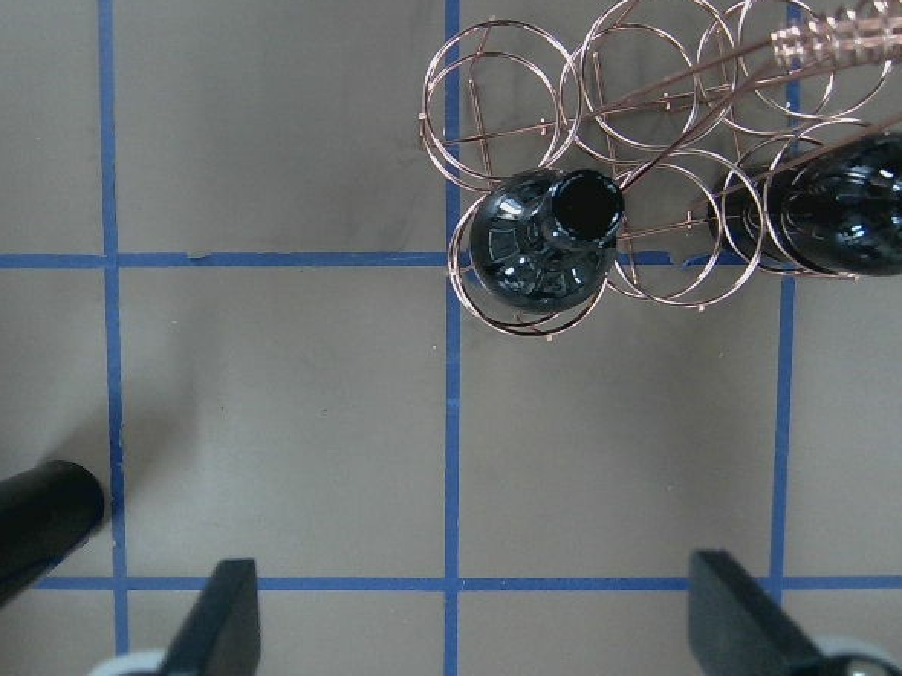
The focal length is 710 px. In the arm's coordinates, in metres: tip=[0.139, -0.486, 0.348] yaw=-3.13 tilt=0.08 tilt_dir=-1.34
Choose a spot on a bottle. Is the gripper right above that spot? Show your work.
Bottle: at (529, 266)
Going straight down, the gripper lands at: (443, 382)
Error right in the picture ≈ 0.037 m
Error up in the picture ≈ 0.075 m
Picture right, in the arm's axes = (cos(yaw), sin(yaw)) = (cos(-3.13), sin(-3.13)) = (-1.000, -0.012)
Picture up, in the arm's axes = (-sin(yaw), cos(yaw)) = (0.012, -1.000)
Move = error right × picture right + error up × picture up = 0.037 × (-1.000, -0.012) + 0.075 × (0.012, -1.000) = (-0.036, -0.075) m
New position = tip + move = (0.139, -0.486) + (-0.036, -0.075) = (0.103, -0.561) m
Distance to move = √((-0.036)² + (-0.075)²) = 0.083 m
Lined up (within 0.02 m)? 0.083 ≥ 0.02, so no
